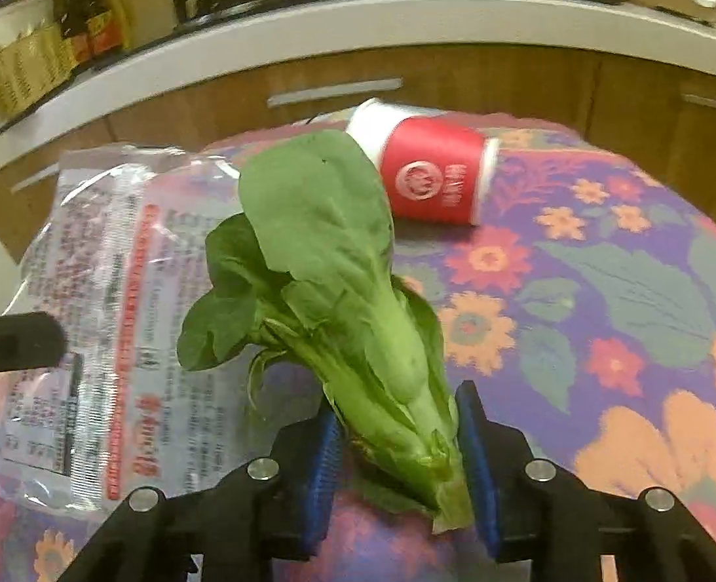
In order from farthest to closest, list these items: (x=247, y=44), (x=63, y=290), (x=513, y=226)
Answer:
(x=247, y=44) → (x=513, y=226) → (x=63, y=290)

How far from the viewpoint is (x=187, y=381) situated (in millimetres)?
131

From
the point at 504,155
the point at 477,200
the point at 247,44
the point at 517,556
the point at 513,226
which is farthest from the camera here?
the point at 247,44

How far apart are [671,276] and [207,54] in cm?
44.8

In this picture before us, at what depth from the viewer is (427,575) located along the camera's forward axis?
0.108 metres

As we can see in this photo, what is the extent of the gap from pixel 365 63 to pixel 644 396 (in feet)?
1.265

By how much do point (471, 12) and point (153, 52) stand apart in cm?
34.4

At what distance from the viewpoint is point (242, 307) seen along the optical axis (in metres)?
0.104

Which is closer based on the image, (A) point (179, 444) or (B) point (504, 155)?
(A) point (179, 444)

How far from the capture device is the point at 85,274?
0.384 ft

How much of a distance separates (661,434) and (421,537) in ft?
0.337

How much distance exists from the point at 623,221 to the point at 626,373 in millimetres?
111

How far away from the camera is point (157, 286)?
129 millimetres

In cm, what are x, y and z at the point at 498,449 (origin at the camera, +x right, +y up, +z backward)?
(3.1, -3.6, -8.2)

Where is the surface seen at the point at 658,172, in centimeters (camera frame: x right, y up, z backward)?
(41.0, 16.9, -42.7)

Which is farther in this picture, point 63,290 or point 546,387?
point 546,387

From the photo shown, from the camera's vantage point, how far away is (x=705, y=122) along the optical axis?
1.168 feet

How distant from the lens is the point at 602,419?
13.2 cm

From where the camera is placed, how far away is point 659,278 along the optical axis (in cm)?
17.0

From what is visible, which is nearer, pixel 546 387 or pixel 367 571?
pixel 367 571

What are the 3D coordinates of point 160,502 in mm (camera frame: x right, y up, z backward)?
(-41, -41, -66)

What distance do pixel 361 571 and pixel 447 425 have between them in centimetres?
6.5

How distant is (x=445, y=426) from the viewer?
103 millimetres
